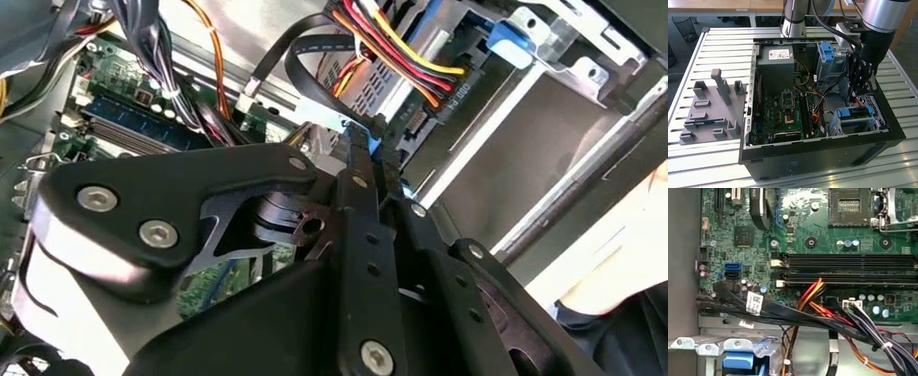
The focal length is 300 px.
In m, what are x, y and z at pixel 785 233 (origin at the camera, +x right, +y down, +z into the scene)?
(-0.009, -0.050, 0.320)

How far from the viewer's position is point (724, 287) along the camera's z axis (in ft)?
0.85

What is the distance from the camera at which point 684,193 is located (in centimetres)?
28.2

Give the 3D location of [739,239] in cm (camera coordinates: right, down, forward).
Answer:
(-5.7, -4.4, 32.0)

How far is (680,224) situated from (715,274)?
0.217 feet

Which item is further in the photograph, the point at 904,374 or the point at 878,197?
the point at 878,197

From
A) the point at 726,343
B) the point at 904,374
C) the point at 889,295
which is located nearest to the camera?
the point at 726,343

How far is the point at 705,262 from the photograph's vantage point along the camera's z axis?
31.3cm

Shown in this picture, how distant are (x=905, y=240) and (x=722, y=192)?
0.20 m

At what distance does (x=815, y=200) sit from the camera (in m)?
0.32

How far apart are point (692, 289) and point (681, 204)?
0.273ft

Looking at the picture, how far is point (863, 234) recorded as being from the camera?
317 mm

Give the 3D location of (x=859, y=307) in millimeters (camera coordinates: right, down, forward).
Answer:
(60, 24, 272)

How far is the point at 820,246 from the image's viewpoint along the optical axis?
317 millimetres

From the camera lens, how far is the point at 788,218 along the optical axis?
313 mm

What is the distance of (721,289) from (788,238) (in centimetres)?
9.6

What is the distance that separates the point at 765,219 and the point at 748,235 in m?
0.05

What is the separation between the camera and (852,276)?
302 millimetres

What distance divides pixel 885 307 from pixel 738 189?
0.628 ft

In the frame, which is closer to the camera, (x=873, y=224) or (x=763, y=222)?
(x=763, y=222)

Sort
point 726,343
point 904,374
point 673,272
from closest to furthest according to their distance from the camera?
1. point 726,343
2. point 904,374
3. point 673,272

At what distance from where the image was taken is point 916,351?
0.29 m
